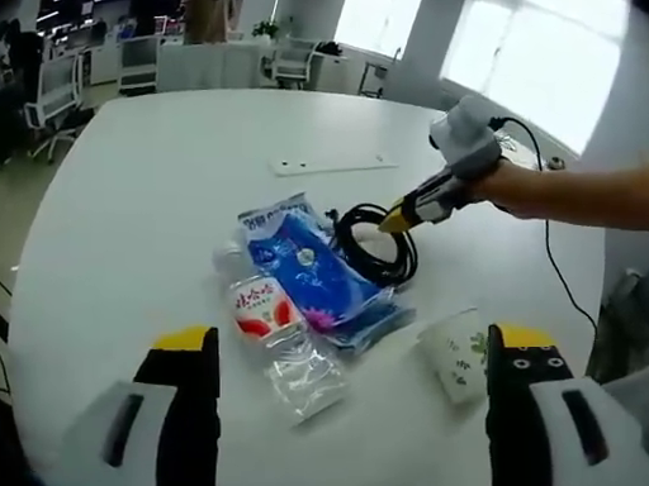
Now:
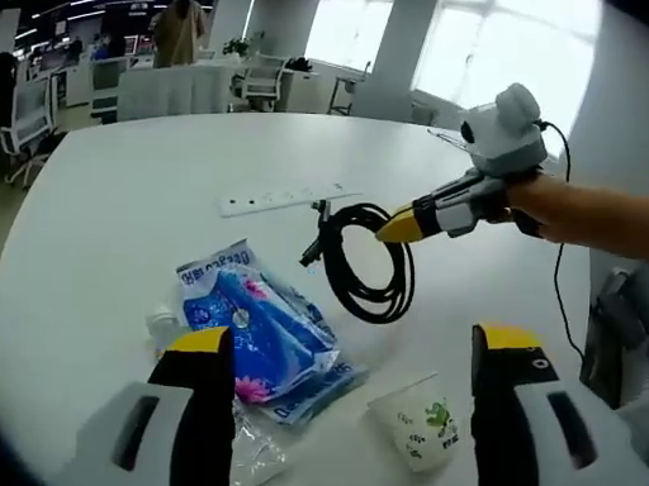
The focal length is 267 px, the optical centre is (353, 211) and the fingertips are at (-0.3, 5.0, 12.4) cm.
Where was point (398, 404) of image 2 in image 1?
[445, 334]
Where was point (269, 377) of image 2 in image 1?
[333, 307]
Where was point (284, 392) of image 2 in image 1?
[348, 320]
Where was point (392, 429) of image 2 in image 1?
[436, 361]
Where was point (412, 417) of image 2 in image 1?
[459, 344]
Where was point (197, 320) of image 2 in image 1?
[262, 259]
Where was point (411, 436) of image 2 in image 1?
[458, 361]
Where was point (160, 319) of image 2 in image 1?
[229, 253]
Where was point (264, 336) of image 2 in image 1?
[328, 272]
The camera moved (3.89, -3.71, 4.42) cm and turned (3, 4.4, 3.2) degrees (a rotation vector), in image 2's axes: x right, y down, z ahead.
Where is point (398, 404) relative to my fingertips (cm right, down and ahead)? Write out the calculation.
Match in image 1: (445, 334)
Lens distortion: too large to triangulate
Depth by eye ≈ 16.7 cm
Right of the camera ≈ 3.5 cm
Down from the camera ≈ 15.1 cm
From the fingertips = (right, down, depth) − fingertips = (3.5, 15.1, 16.7) − (-0.3, 5.0, 12.4) = (3.8, 10.1, 4.3) cm
If I closed now, would that point be between the fingertips? no
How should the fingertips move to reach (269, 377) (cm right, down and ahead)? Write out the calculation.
Match in image 1: (333, 307)
Lens distortion: too large to triangulate
Depth by eye ≈ 18.5 cm
Right of the camera ≈ -7.1 cm
Down from the camera ≈ 14.0 cm
From the fingertips = (right, down, depth) − fingertips = (-7.1, 14.0, 18.5) − (-0.3, 5.0, 12.4) = (-6.8, 9.0, 6.1) cm
If I closed now, would that point be between the fingertips? no
